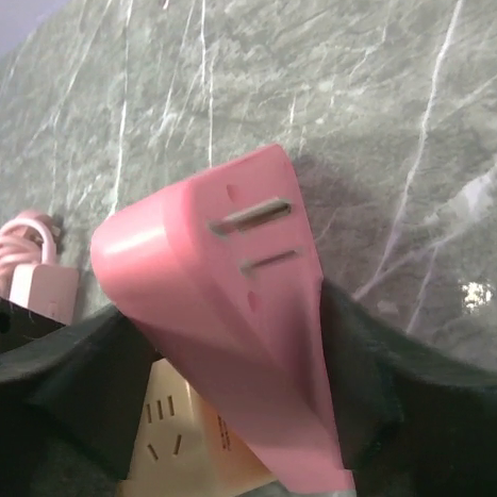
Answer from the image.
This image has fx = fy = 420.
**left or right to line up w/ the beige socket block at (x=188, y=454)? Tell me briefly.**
To grasp the beige socket block at (x=188, y=454), the jaws have to slide left.

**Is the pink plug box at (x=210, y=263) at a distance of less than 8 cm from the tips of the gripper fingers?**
Yes.

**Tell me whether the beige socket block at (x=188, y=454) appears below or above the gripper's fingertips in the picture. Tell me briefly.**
In the picture, the beige socket block at (x=188, y=454) is below the gripper's fingertips.

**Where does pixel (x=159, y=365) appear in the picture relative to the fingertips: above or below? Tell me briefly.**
In the picture, pixel (x=159, y=365) is below the fingertips.

